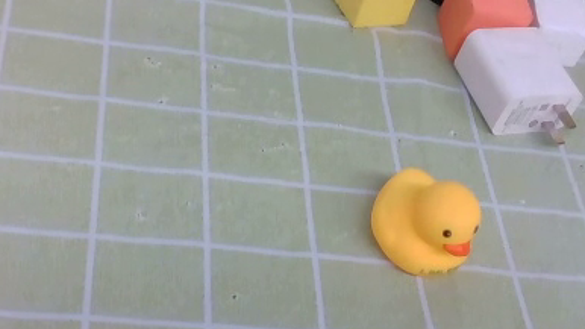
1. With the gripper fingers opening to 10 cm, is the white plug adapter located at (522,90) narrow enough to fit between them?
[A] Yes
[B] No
A
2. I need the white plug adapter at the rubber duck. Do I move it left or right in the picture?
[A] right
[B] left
B
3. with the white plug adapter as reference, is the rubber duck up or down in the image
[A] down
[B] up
A
